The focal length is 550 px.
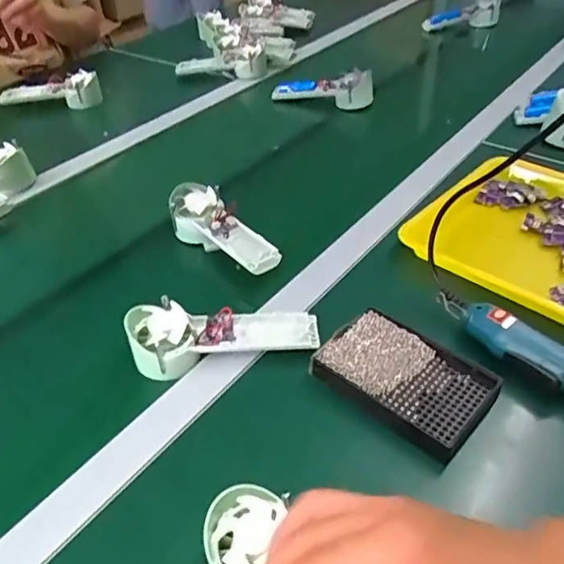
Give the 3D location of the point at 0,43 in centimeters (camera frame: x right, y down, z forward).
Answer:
(-54.5, -46.2, 104.4)

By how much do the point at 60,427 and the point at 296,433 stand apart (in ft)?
0.73

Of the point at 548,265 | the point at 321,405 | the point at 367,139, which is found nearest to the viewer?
the point at 321,405

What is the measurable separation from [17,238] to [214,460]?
1.429ft

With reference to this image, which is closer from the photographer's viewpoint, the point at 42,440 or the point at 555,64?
the point at 42,440

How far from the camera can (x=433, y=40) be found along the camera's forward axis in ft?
4.13

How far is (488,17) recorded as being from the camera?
127.5 cm

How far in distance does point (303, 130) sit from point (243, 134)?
139mm

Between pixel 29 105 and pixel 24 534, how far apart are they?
837mm

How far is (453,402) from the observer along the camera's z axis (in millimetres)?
461

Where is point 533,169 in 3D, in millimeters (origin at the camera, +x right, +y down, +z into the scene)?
(326, -145, 716)

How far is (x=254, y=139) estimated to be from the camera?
1098mm

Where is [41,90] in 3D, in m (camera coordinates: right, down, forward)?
(-0.430, -0.343, 0.965)

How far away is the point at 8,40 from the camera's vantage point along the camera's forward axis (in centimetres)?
105.3

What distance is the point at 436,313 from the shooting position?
1.831 feet

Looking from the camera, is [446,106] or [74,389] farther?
[446,106]

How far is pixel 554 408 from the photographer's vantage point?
467 mm

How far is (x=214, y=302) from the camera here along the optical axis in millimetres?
629

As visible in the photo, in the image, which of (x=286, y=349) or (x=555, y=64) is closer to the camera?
(x=286, y=349)

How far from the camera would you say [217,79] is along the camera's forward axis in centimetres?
105.3

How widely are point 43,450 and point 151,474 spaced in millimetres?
103

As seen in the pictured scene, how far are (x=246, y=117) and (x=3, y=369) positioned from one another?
71.3 centimetres

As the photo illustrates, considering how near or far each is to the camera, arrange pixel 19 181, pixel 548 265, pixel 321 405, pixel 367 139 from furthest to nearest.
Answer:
pixel 367 139, pixel 19 181, pixel 548 265, pixel 321 405
